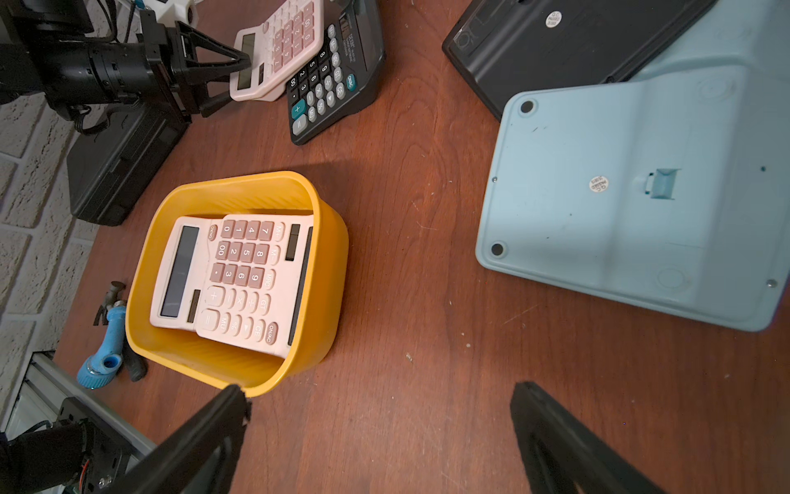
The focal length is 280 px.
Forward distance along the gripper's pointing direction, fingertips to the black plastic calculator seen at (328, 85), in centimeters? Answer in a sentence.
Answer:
The along-axis distance from the fingertips to the black plastic calculator seen at (328, 85) works out to 27.1 centimeters.
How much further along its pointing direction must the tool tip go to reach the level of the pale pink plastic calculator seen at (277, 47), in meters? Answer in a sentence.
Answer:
Only counting the approach direction, the pale pink plastic calculator seen at (277, 47) is forward of the fingertip plane by 0.331 meters.
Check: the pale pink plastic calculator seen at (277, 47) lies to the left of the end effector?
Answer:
yes
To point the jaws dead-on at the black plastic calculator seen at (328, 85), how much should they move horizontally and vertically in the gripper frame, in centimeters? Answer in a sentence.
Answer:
In the gripper's own frame, pointing the fingers straight at the black plastic calculator seen at (328, 85) calls for a shift of 5.9 centimeters left and 9.5 centimeters up.
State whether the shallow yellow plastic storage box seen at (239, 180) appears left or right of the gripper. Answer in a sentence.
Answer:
Aligning the TCP with the shallow yellow plastic storage box seen at (239, 180) requires a shift to the left.
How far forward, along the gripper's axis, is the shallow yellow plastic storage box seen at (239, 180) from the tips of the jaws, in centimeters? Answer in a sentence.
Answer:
The gripper's remaining advance to be level with the shallow yellow plastic storage box seen at (239, 180) is 18.6 centimeters.
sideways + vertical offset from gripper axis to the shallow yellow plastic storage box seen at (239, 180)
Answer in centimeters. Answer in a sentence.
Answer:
Aligning the claw with the shallow yellow plastic storage box seen at (239, 180) in the gripper's own frame takes 13.1 centimeters left and 2.2 centimeters up.
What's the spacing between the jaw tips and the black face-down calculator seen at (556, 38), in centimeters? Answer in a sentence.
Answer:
From the end effector fingertips to the black face-down calculator seen at (556, 38) it is 23.4 centimeters.
